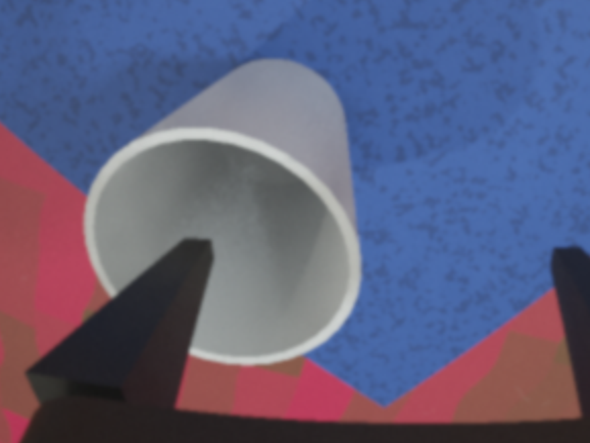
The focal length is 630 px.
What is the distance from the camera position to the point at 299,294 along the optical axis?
0.702 feet

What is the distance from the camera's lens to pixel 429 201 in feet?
0.884

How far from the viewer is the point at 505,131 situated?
0.809 feet

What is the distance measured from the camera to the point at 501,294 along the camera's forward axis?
29.1cm

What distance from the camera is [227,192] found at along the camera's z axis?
25.9 centimetres

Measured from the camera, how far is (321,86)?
235 mm

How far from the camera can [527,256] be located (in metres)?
0.277
